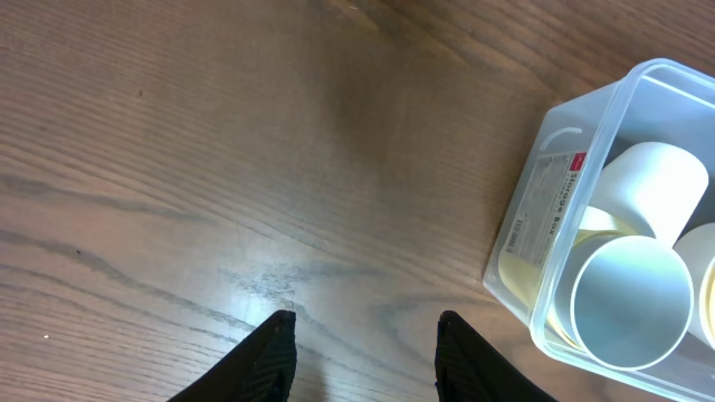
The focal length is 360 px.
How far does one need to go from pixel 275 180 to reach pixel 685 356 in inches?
15.97

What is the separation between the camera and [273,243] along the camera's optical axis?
28.7 cm

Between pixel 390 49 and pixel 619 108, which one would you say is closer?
pixel 619 108

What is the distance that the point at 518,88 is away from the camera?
0.977 ft

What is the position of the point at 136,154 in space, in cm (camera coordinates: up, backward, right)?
(3.7, -27.0, -16.7)

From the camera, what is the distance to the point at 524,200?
11.16 inches

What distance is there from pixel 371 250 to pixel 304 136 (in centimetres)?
10.5

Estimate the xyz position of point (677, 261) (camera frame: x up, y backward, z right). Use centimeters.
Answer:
(-3.2, -20.1, 17.7)

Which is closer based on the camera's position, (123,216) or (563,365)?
(123,216)

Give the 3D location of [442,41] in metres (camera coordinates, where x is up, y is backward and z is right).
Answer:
(0.129, -0.288, 0.066)

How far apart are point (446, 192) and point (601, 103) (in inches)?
4.79

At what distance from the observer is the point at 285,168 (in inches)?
11.15

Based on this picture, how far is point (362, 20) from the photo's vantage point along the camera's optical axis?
0.918ft

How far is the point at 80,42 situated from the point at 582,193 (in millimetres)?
349

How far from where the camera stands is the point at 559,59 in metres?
0.299

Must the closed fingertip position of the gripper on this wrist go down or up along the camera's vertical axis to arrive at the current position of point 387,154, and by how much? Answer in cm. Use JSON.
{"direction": "up", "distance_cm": 7.3}

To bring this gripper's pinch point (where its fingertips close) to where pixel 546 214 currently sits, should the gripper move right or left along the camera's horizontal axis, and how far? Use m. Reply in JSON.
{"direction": "right", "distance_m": 0.123}

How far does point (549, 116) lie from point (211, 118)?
0.879 ft

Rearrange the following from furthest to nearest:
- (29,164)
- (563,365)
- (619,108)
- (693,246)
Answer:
(563,365) → (693,246) → (29,164) → (619,108)

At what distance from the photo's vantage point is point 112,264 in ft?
0.903

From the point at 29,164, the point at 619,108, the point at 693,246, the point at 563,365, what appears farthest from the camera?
the point at 563,365

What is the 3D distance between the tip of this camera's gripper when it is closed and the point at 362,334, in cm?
21.9

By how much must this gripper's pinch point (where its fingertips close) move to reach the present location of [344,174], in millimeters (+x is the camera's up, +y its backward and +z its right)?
(57, -193, -11)

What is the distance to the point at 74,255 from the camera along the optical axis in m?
0.272

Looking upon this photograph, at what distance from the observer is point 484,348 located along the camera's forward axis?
0.072 metres

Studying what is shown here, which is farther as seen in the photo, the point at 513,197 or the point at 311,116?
the point at 513,197

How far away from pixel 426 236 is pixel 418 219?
0.051 ft
